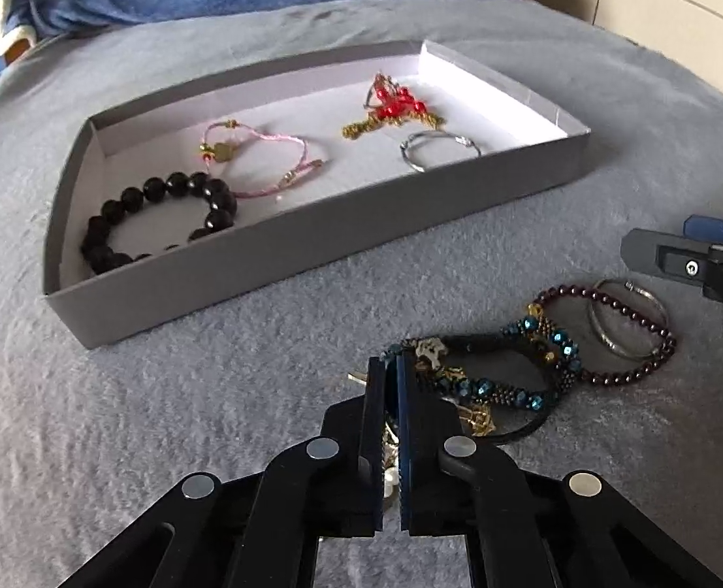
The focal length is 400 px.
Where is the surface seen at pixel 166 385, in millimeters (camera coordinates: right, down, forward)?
(-74, 35, 138)

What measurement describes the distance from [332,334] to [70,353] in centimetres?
12.1

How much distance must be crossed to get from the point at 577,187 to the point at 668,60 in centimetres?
64.1

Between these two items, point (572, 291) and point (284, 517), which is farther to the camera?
point (572, 291)

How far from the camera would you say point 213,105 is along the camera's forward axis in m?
0.268

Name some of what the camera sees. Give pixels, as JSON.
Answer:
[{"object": "garnet bracelet", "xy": [628, 336]}, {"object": "bed", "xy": [66, 460]}]

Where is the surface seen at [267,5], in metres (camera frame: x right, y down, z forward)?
(-0.227, -0.640, 0.718)

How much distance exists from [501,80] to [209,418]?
11.13 inches

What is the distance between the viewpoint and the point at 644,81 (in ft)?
1.336

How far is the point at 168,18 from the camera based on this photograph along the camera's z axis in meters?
0.667

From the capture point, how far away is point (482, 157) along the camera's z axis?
170 mm

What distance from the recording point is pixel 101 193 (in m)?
0.217

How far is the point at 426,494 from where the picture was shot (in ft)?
0.222

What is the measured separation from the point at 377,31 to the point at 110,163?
0.403m

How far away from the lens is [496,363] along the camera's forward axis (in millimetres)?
144

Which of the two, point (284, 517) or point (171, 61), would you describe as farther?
point (171, 61)

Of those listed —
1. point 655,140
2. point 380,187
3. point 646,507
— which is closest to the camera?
point 646,507

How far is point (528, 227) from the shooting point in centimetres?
19.5
